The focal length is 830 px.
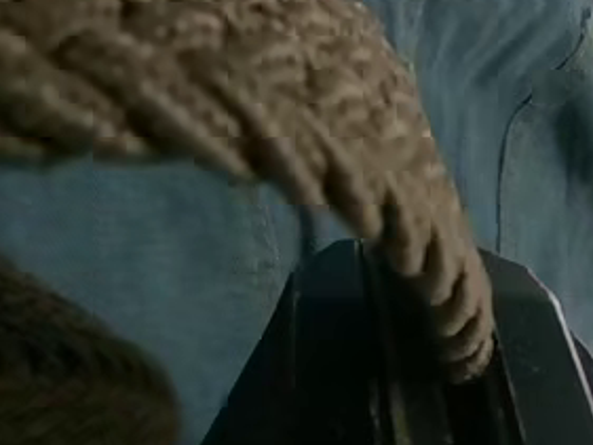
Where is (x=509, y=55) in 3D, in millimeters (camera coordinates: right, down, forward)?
(84, -66, 323)

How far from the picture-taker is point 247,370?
0.222 ft

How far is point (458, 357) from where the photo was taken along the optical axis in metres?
0.063

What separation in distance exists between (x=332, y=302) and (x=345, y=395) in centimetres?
1.3

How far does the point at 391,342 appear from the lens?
0.067 metres

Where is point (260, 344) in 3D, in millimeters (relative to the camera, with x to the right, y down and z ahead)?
(-3, 10, 70)

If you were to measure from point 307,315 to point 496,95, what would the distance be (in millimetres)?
271

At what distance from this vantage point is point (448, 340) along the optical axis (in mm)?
63

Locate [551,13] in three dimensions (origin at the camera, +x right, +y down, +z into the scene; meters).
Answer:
(0.104, -0.085, 0.334)

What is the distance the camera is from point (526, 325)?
0.069 m

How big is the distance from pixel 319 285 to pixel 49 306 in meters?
0.045

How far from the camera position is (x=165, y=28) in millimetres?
57

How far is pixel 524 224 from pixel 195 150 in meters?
0.298

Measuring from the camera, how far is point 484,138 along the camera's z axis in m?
0.320

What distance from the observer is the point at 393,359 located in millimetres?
66

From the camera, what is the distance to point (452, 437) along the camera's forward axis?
0.205 ft

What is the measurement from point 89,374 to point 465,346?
66mm

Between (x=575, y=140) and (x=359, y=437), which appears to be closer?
(x=359, y=437)

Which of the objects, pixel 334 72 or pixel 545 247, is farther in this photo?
pixel 545 247
